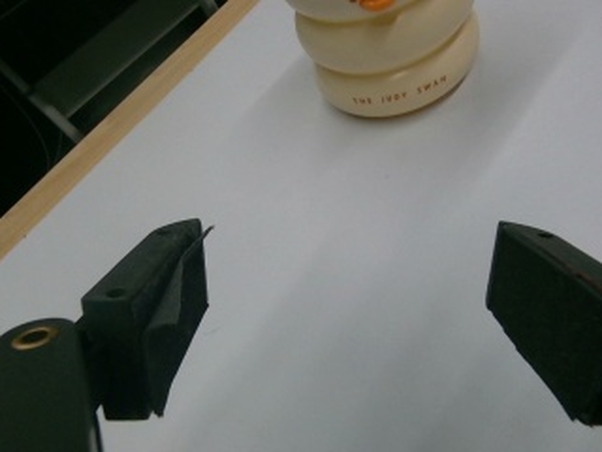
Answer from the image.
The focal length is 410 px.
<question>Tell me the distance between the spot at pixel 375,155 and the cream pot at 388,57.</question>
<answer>Going straight from the spot at pixel 375,155 to the cream pot at 388,57 covers 55 mm.</answer>
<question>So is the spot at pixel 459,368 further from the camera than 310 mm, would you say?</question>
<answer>No.</answer>
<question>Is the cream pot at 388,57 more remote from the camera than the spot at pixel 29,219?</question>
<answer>No.</answer>
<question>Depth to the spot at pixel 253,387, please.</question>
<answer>The spot at pixel 253,387 appears at a camera distance of 188 mm.</answer>
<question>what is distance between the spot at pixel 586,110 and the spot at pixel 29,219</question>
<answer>The straight-line distance between the spot at pixel 586,110 and the spot at pixel 29,219 is 433 mm.</answer>
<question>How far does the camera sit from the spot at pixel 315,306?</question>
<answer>The spot at pixel 315,306 has a depth from the camera of 200 mm.</answer>
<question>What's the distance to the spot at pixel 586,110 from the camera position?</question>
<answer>Relative to the camera, the spot at pixel 586,110 sits at a depth of 206 mm.</answer>
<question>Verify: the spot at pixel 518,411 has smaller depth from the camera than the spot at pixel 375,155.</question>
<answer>Yes.</answer>
